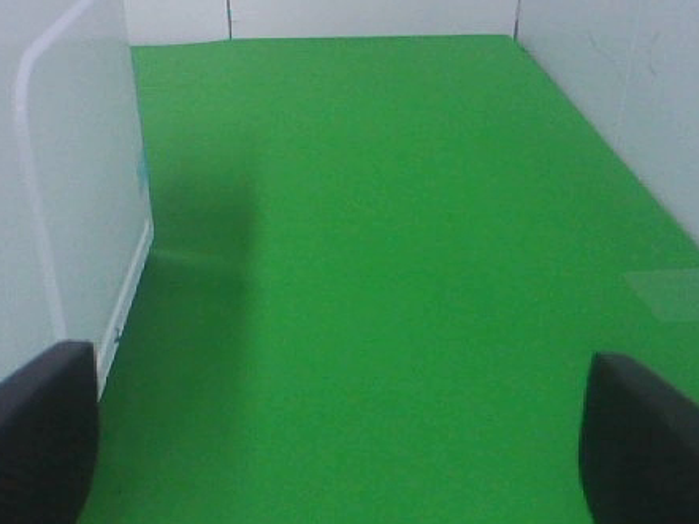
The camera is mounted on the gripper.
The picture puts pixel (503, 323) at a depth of 519 mm.
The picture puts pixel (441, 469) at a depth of 415 mm.
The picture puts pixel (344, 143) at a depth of 758 mm.
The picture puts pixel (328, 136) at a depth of 768 mm.
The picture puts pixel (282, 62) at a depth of 964 mm.
